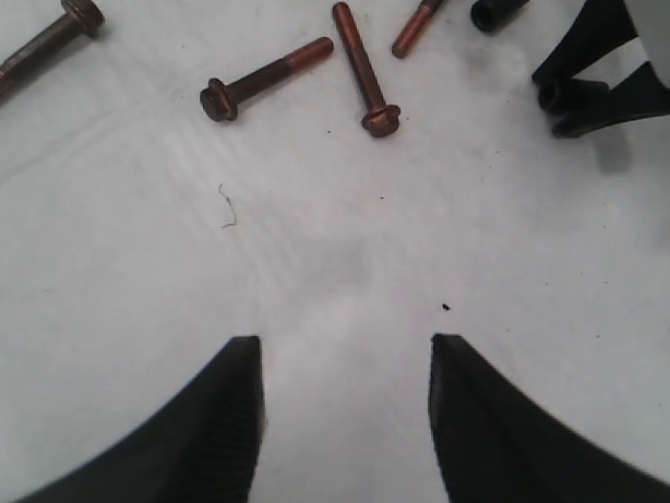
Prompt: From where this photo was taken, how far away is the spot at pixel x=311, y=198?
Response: about 25.6 centimetres

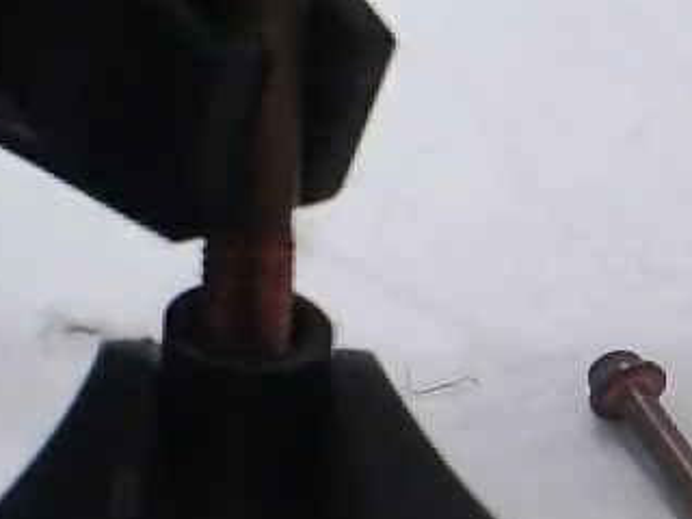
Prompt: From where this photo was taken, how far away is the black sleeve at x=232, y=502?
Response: about 11.0 centimetres

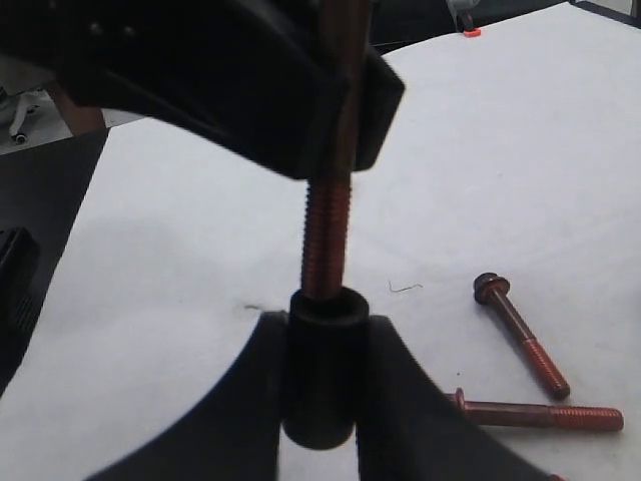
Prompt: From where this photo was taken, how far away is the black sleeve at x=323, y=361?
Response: about 10.0 centimetres

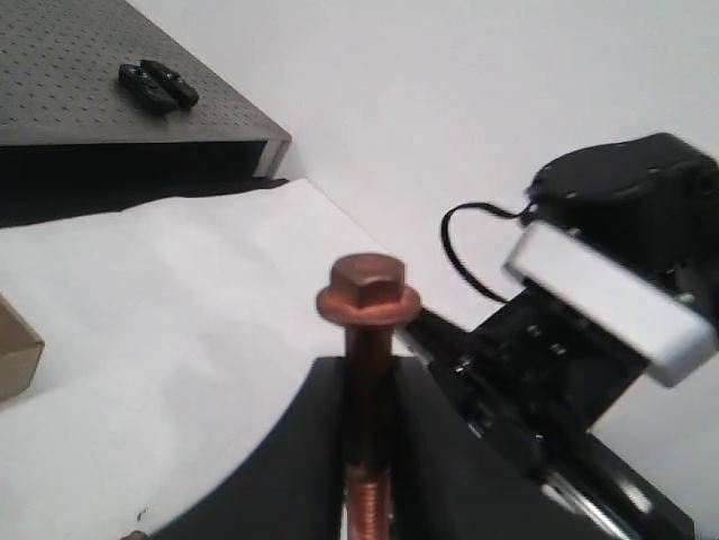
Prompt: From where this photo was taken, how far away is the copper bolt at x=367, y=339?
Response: about 10.1 centimetres

